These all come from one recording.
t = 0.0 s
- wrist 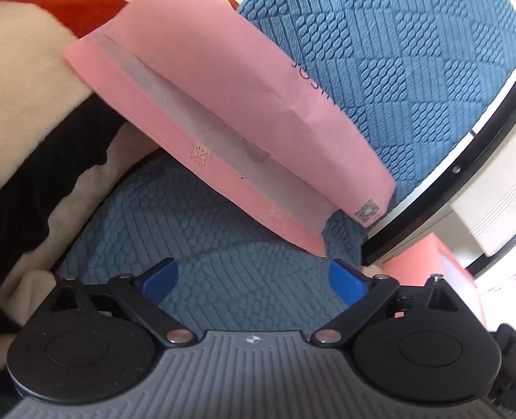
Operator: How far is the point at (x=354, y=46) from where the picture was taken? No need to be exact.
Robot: 219 mm
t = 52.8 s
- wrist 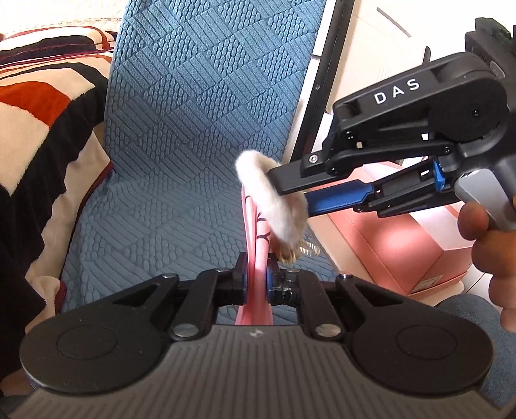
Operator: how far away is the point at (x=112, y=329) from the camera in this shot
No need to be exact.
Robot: 54 mm
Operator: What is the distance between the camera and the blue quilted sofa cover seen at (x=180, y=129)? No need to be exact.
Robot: 412 mm
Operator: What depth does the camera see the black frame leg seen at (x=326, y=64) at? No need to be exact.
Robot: 414 mm
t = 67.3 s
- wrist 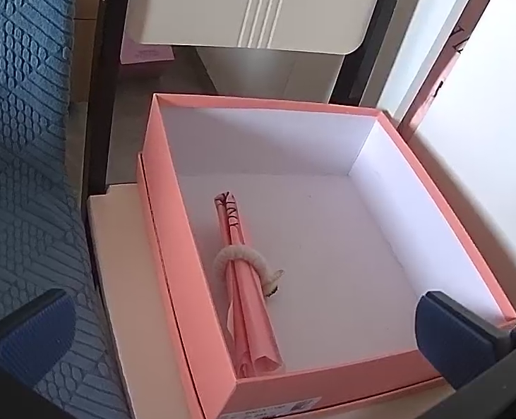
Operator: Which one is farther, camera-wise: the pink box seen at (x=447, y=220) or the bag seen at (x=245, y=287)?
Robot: the pink box
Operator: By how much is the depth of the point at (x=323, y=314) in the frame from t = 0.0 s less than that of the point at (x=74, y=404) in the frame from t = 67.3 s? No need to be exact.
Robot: 151 mm
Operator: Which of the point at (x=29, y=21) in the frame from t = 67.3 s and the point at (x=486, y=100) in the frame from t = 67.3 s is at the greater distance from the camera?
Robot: the point at (x=486, y=100) in the frame from t = 67.3 s
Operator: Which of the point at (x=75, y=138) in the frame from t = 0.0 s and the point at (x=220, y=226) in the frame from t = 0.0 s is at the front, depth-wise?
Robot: the point at (x=75, y=138) in the frame from t = 0.0 s
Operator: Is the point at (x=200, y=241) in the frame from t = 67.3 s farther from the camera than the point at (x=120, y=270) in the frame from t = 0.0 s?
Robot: yes
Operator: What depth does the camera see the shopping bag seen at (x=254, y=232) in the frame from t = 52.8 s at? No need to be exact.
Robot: 137 mm
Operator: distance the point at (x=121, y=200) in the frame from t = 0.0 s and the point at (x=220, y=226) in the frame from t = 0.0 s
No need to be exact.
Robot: 112 mm
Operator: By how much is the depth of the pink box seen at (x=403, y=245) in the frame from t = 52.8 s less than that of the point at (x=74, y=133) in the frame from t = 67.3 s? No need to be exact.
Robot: 299 mm
